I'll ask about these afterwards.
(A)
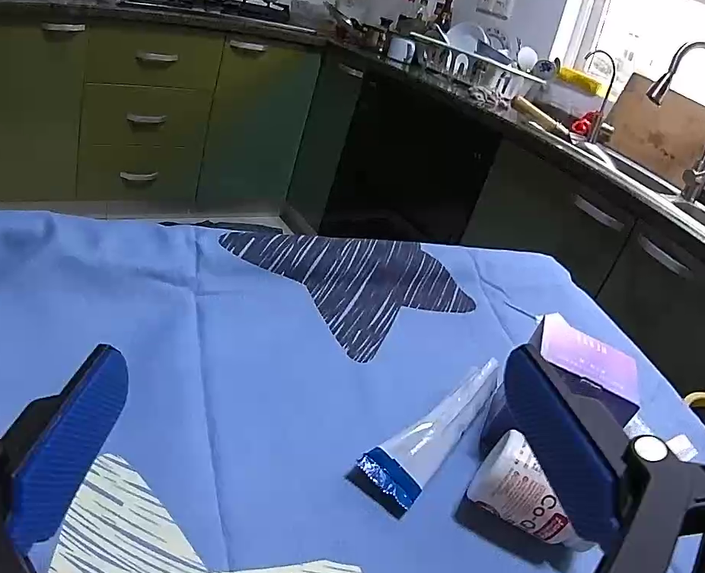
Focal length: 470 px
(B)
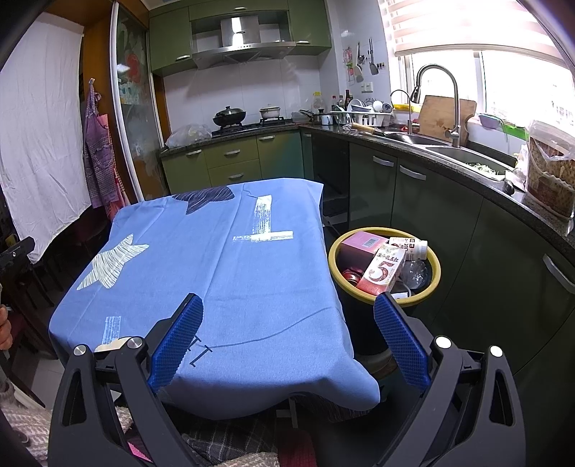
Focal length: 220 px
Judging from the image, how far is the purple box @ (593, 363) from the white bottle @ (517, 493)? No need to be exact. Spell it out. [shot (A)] Four inches
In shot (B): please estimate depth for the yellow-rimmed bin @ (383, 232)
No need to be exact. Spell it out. Nineteen inches
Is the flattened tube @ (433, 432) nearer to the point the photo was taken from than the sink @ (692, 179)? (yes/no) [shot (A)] Yes
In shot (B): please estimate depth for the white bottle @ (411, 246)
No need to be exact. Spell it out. Fifteen inches
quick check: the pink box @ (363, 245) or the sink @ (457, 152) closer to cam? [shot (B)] The pink box
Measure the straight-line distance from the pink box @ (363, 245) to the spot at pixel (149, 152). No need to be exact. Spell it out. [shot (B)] Seventy inches
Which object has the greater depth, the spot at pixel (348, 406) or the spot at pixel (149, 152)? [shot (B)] The spot at pixel (149, 152)
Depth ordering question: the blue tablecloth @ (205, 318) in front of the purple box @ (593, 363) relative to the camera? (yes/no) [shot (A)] No
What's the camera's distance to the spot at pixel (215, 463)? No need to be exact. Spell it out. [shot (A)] Nine inches
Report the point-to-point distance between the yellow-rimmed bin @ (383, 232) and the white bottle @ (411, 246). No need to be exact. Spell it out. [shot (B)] Four inches
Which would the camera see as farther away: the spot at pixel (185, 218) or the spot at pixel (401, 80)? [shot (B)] The spot at pixel (401, 80)
